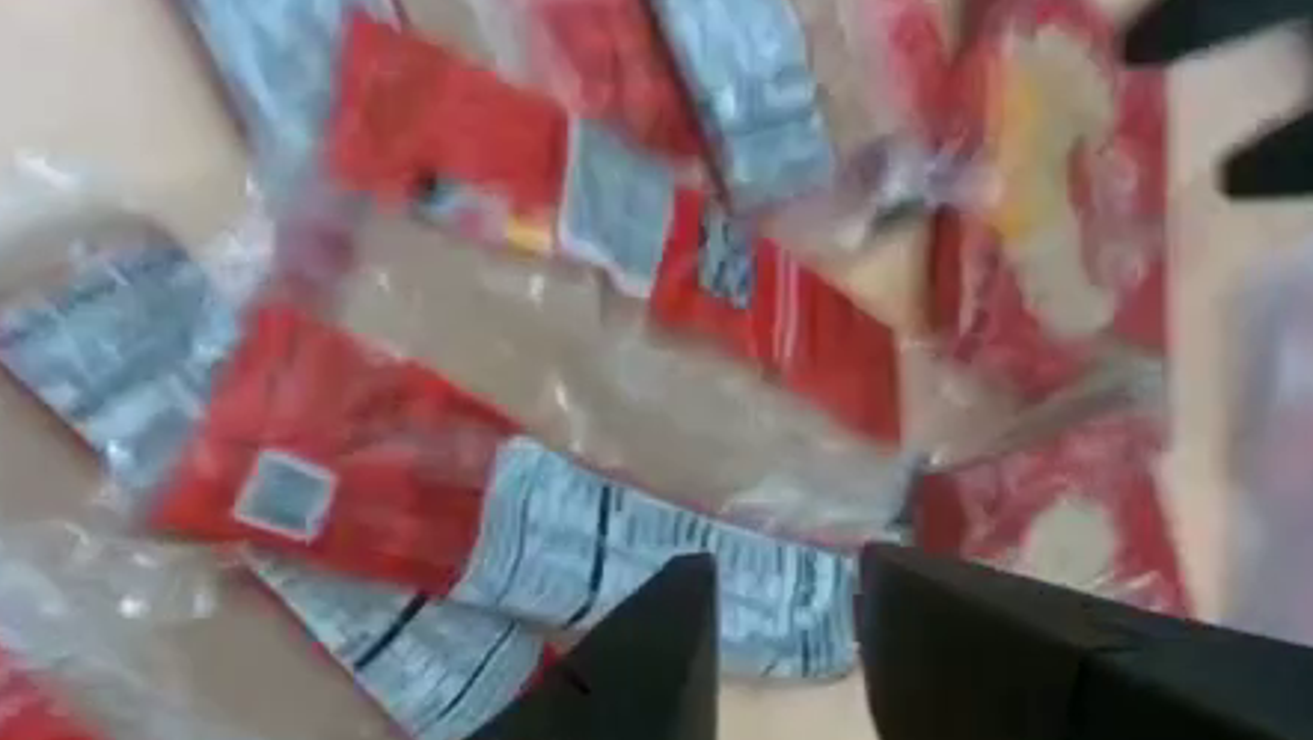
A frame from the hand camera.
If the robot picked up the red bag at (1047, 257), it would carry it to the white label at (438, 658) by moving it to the left in the frame.
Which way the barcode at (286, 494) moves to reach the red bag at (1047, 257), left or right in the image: right.
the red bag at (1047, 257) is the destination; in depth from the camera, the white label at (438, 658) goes farther
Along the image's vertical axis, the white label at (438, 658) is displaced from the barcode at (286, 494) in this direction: down.
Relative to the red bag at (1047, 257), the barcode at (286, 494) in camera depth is closer.
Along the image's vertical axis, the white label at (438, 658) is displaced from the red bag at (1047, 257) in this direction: down.
